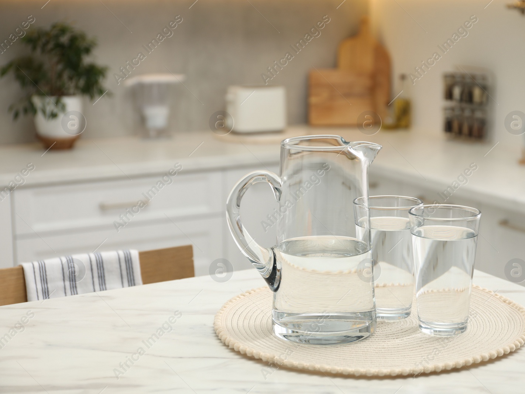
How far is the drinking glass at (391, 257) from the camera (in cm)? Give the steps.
Edge pixels: (388, 195), (388, 320)
Real span ≈ 14.7 cm
Apparent span = 320 − 195 = 125 px
Focal length ≈ 1390 px
Depth = focal length × real span / apparent span = 1390 × 14.7 / 125 = 163.5 cm
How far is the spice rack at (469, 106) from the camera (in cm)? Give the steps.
Edge pixels: (465, 71), (465, 140)
Real span ≈ 19.2 cm
Apparent span = 140 − 71 = 69 px
Depth = focal length × real span / apparent span = 1390 × 19.2 / 69 = 386.8 cm
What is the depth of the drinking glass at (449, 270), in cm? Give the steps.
Edge pixels: (445, 204), (445, 336)
Real span ≈ 15.0 cm
Apparent span = 336 − 204 = 132 px
Depth = focal length × real span / apparent span = 1390 × 15.0 / 132 = 158.0 cm
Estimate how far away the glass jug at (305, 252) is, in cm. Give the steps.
Edge pixels: (302, 136), (302, 342)
Real span ≈ 23.8 cm
Apparent span = 342 − 136 = 206 px
Depth = focal length × real span / apparent span = 1390 × 23.8 / 206 = 160.6 cm
